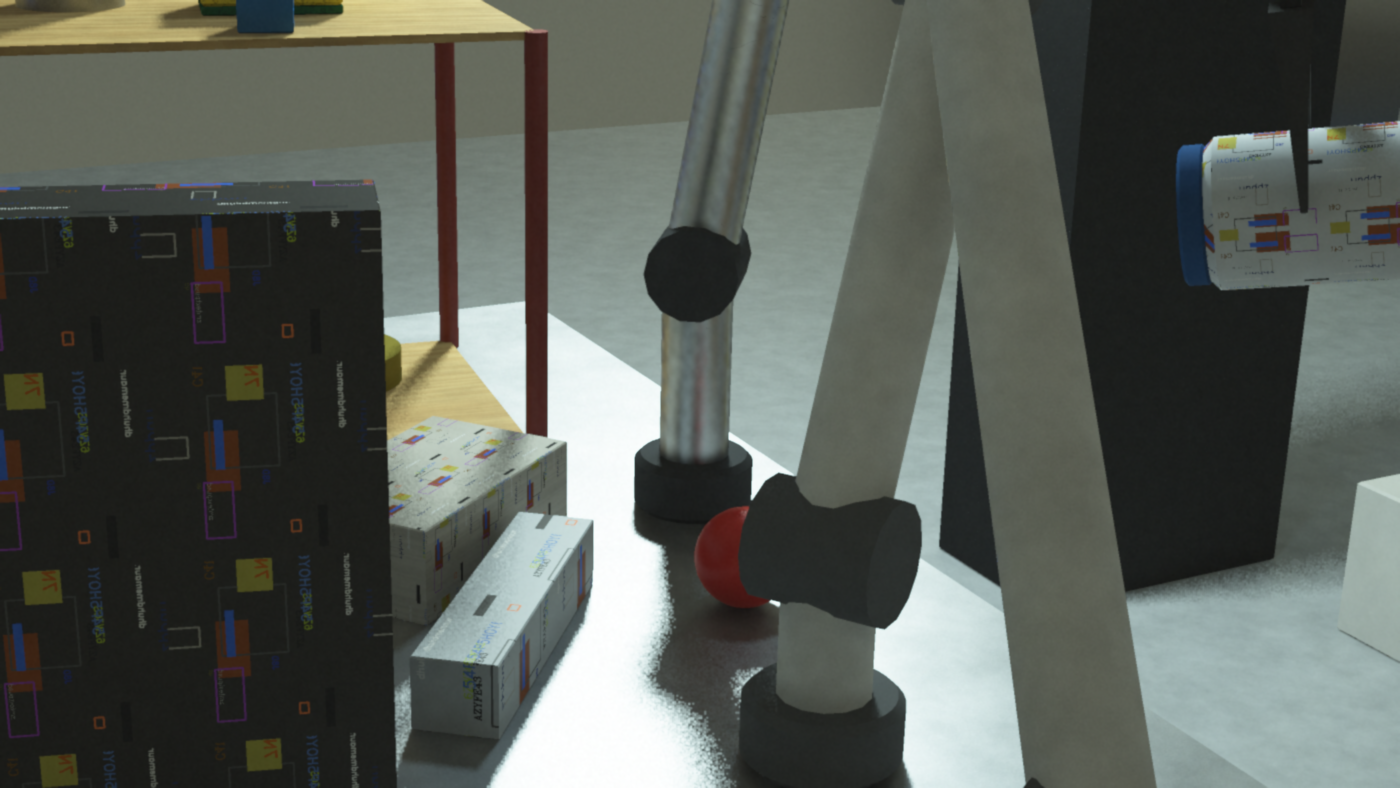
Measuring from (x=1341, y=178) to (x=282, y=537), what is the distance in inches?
24.59

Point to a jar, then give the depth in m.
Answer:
(1265,219), 1.110 m

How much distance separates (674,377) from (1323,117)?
2032 mm

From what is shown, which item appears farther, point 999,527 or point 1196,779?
point 1196,779

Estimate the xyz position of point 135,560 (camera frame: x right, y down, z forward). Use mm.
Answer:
(-230, 68, 807)

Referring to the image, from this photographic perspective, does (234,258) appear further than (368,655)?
No

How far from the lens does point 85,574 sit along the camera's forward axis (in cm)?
80.4

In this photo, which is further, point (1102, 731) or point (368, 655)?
point (368, 655)

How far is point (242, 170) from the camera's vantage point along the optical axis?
18.719 feet

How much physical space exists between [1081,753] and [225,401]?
361 millimetres

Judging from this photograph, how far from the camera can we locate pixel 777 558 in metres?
0.902

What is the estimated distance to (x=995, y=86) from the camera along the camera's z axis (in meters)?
0.858

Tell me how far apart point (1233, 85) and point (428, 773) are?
222.0 centimetres

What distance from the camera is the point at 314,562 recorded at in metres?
0.823

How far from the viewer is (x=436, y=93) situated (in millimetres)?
1489

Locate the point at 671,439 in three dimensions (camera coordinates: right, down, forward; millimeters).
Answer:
(-18, 28, 1227)

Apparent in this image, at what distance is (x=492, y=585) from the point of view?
1037 millimetres

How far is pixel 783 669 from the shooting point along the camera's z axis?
0.930 meters
